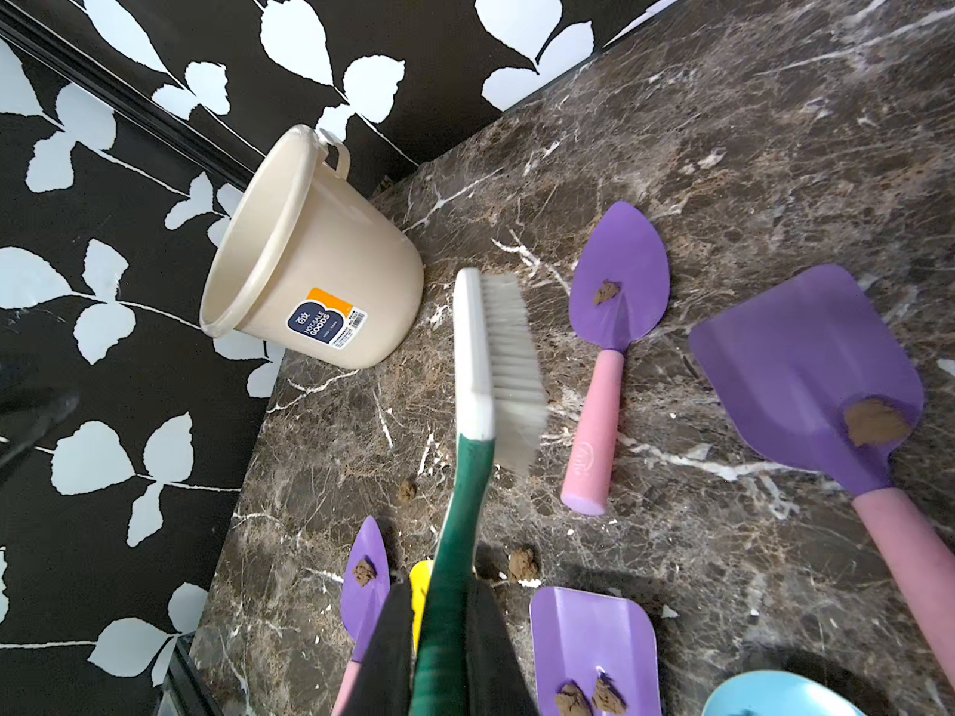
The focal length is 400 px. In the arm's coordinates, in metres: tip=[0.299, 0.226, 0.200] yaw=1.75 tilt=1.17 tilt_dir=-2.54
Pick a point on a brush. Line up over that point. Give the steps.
Brush: pixel (495, 372)
Spot straight below the gripper: (687, 614)
Gap right in the picture ≈ 0.008 m, after correcting for the viewing angle (in raw pixels, the point is left of the landing spot)
Gap up in the picture ≈ 0.062 m
Picture right, in the arm's axes = (cos(yaw), sin(yaw)) = (cos(1.75), sin(1.75)) = (-0.178, 0.984)
Picture up, in the arm's axes = (-sin(yaw), cos(yaw)) = (-0.984, -0.178)
Move = gap right × picture right + gap up × picture up = 0.008 × (-0.178, 0.984) + 0.062 × (-0.984, -0.178) = (-0.062, -0.003) m
Target = tip + move = (0.299, 0.226) + (-0.062, -0.003) = (0.237, 0.223) m
Length of the move = √((-0.062)² + (-0.003)²) = 0.062 m
Lined up before the move (within 0.02 m)? 0.062 ≥ 0.02, so no
